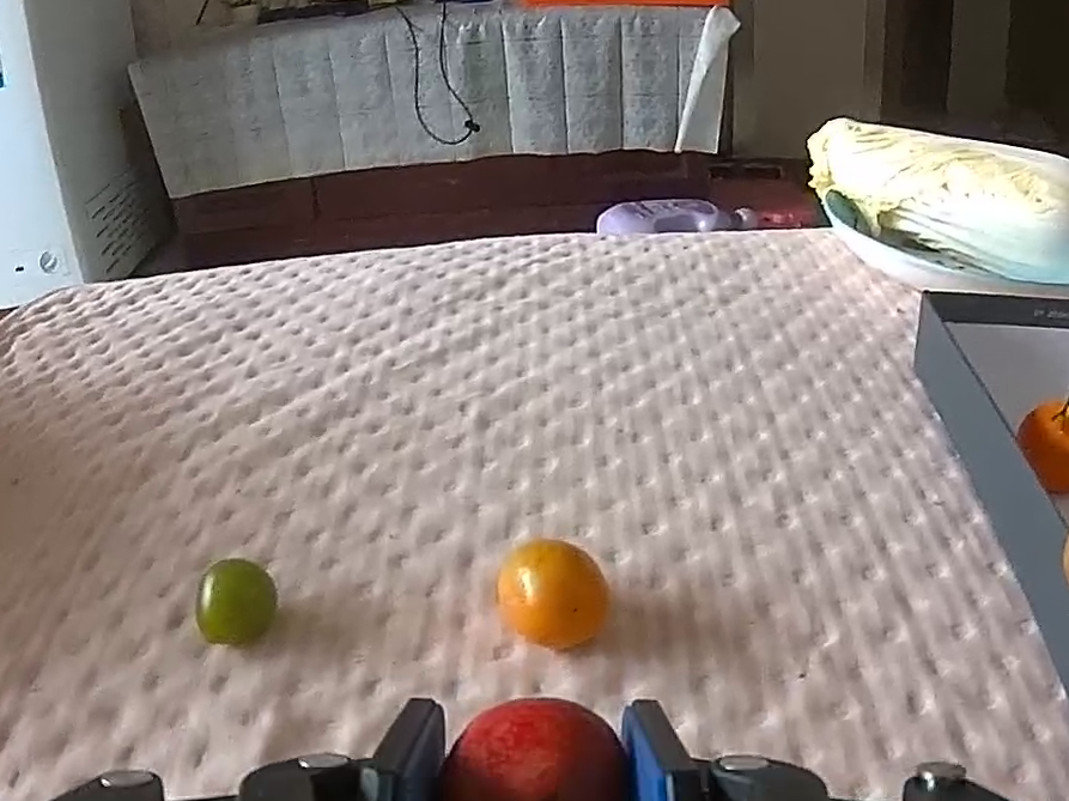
Input: Suppose a sound pulse were emitted from the camera. Which would it hit sooner, the orange-yellow fruit near (552, 596) or the cabbage?
Output: the orange-yellow fruit
Input: If the orange-yellow fruit near (552, 596) were shoved sideways into the cabbage, which side of the orange-yellow fruit near (552, 596) would take the hit, right or left, as the camera sees it?
Output: right
Input: Suppose the cabbage and the orange-yellow fruit near (552, 596) switched positions. On which side of the cabbage would the orange-yellow fruit near (552, 596) then be, left or right?
Output: right
Input: To centre the small green fruit near (234, 590) in a zoomed-in view, which direction should the image itself be dragged, right or left?
Output: right
Input: If this photo were printed on thin paper and viewed from the back against a light, which side would the small green fruit near (234, 590) be on, right or left?
Output: right
